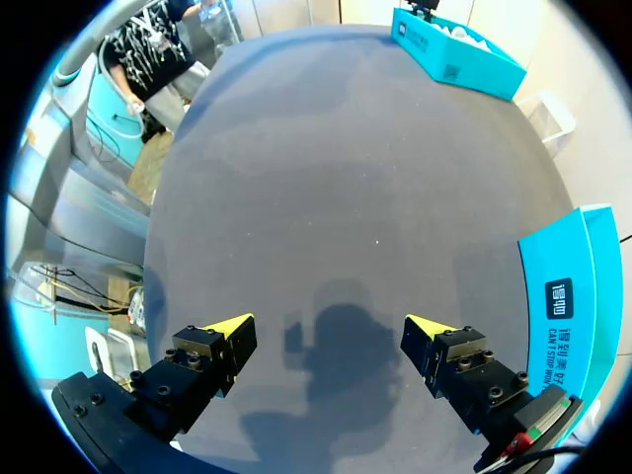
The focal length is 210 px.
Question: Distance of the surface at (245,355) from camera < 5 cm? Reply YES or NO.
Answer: NO

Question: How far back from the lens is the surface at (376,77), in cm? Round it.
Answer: Somewhere near 35 cm.

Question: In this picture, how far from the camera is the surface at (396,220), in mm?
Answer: Depth: 256 mm.

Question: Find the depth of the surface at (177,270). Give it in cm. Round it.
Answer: The depth is 26 cm.

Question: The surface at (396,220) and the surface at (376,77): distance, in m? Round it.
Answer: My estimate is 0.35 m.

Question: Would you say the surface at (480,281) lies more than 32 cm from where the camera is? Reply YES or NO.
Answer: NO

